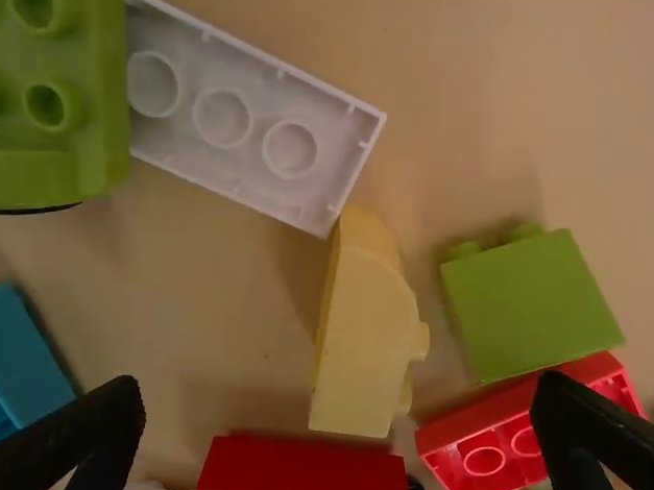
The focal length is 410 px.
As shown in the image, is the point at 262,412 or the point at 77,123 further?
the point at 262,412

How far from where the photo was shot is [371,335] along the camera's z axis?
8.6 cm

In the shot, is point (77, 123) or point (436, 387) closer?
point (77, 123)

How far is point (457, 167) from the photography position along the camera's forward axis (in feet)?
0.342

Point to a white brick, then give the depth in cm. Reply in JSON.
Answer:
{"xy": [240, 116], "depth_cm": 9.0}

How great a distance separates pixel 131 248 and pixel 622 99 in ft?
0.440

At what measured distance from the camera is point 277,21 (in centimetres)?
9.3

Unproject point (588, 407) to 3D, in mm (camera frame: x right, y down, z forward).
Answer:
(49, 30, 73)

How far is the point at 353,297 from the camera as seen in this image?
8.3 cm

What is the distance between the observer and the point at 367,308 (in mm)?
84

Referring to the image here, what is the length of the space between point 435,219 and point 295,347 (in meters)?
0.058

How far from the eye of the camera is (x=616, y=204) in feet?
0.348

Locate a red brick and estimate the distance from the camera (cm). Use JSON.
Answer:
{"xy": [301, 466], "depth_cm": 13.2}

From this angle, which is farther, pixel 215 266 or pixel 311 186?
pixel 215 266

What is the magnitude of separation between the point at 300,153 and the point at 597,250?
87 mm

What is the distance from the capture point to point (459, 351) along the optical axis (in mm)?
127

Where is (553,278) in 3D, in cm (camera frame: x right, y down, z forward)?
(5.3, 0.8, 9.3)

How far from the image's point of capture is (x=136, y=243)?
0.117 m

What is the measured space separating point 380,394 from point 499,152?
0.219ft

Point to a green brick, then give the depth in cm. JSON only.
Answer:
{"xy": [530, 301], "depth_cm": 9.4}

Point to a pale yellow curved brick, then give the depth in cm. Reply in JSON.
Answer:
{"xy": [361, 334], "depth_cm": 8.6}
